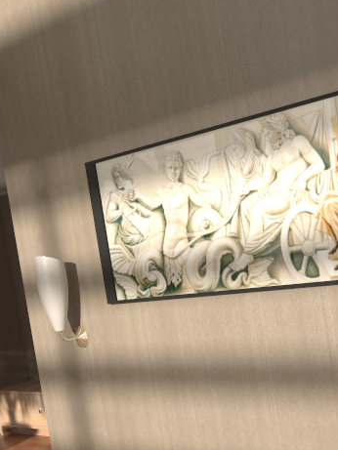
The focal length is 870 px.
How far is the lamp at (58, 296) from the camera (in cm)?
309.2
